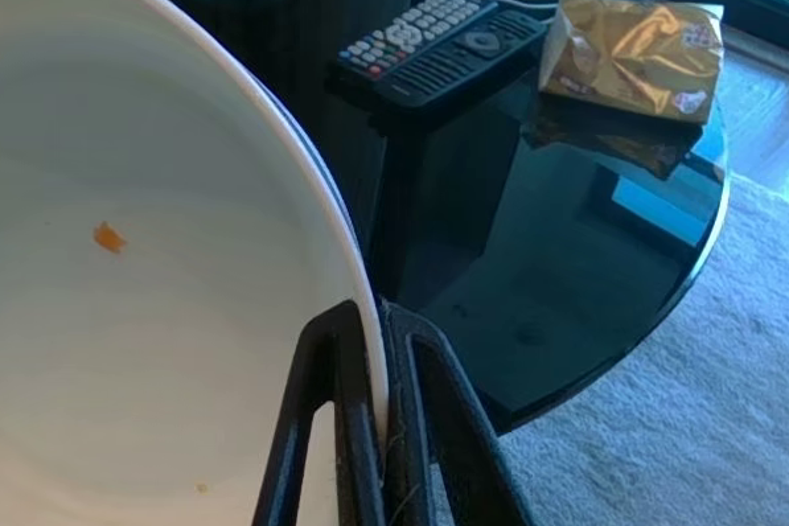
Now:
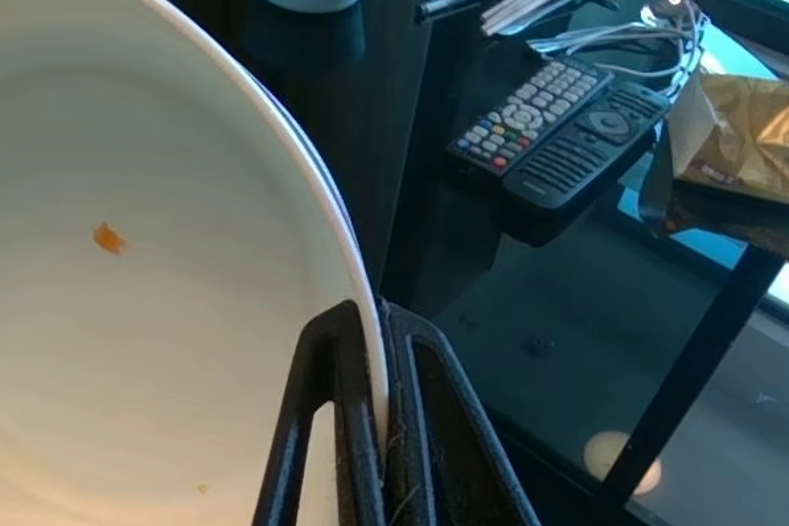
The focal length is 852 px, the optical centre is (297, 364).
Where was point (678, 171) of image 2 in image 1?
[542, 84]
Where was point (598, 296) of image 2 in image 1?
[447, 181]
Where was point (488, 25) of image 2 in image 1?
out of view
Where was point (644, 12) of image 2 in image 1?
out of view
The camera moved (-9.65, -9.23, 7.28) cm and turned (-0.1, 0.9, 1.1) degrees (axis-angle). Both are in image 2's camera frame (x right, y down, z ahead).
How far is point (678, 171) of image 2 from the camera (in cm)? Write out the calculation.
Match in image 1: (542, 84)
Lens distortion: small
With the camera's turn undone = (542, 84) rotated by (0.1, -0.9, -1.1) degrees = (522, 79)
Disparity in x = 522 - 678 = -156 px
Pixels from centre = 522 - 297 = 225 px
Depth = (focal length * move right - pixels from centre * move ahead) / disparity = (852 * (-9.65) - 225 * 7.28) / (-156) = (-8221.8 - 1638) / (-156) = -9859.8 / (-156) = 63.2 cm
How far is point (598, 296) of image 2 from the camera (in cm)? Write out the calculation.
Match in image 1: (447, 181)
Lens distortion: small
With the camera's turn undone = (447, 181) rotated by (0.1, -0.9, -1.1) degrees = (430, 177)
Disparity in x = 430 - 598 = -168 px
Pixels from centre = 430 - 297 = 133 px
Depth = (focal length * move right - pixels from centre * move ahead) / disparity = (852 * (-9.65) - 133 * 7.28) / (-168) = (-8221.8 - 968.24) / (-168) = -9190.04 / (-168) = 54.7 cm
